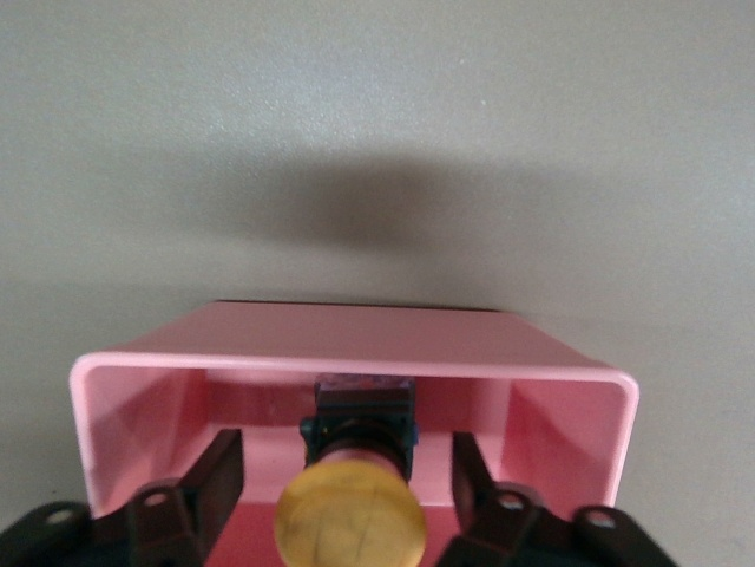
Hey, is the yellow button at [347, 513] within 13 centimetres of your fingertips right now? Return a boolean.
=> True
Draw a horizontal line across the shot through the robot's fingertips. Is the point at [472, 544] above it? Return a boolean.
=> False
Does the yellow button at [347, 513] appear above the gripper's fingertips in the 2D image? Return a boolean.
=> False
